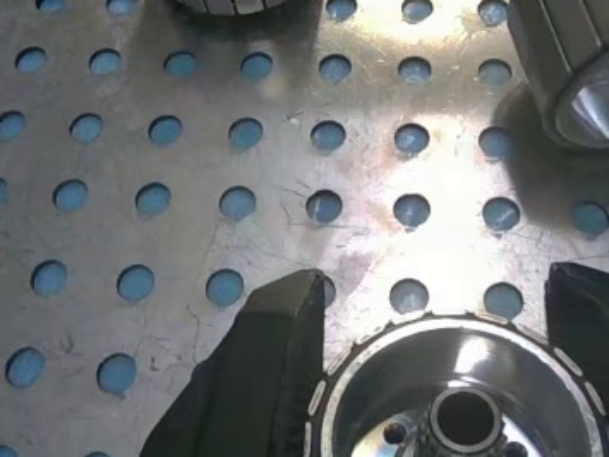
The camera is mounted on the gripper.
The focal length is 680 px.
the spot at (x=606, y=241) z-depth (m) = 0.116
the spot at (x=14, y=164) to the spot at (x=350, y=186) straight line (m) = 0.065
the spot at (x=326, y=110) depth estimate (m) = 0.133
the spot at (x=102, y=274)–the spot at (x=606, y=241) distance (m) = 0.090
